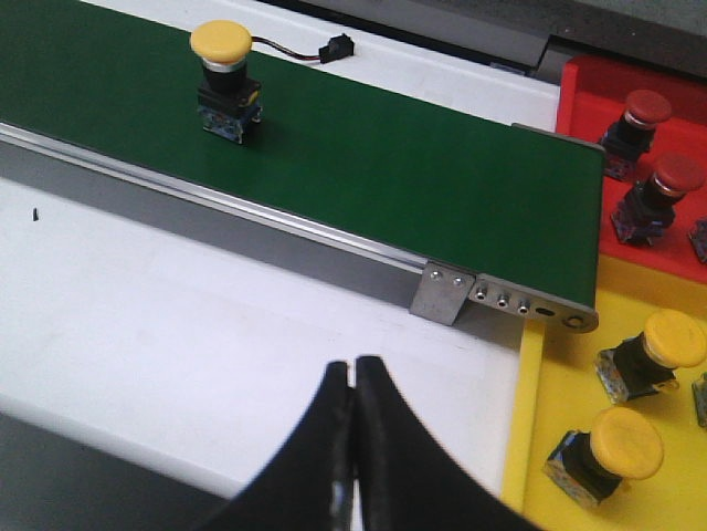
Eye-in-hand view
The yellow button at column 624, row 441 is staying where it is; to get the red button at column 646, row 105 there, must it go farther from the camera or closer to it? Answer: closer
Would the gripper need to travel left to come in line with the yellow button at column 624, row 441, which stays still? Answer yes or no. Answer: no
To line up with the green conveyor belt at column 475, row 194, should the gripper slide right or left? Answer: right
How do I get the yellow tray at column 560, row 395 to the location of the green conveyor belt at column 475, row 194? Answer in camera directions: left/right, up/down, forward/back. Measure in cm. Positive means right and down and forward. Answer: (-5.7, -14.1, 0.9)
